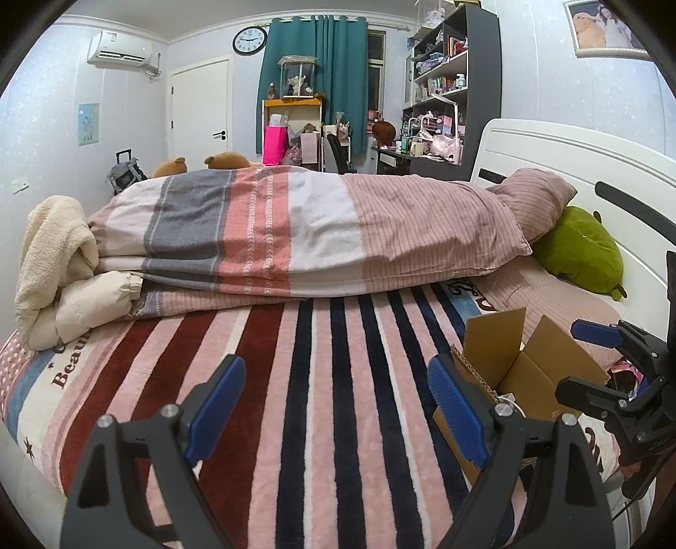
Along the viewing direction, how far away is the spot at <368, 363>? 43.4cm
Checking: how far is the spot at <322, 328> from my camera right now? 51.1cm
What's the range from the camera to the spot at <285, 85>? 204.3cm
Estimate how far from the lens the spot at <451, 148> is. 135.1cm
I want to know how far the spot at <185, 365> is from the spot at <368, 363>. 32.6cm
which of the spot at <260, 207> and the spot at <185, 365> does the camera see from farther away the spot at <260, 207>
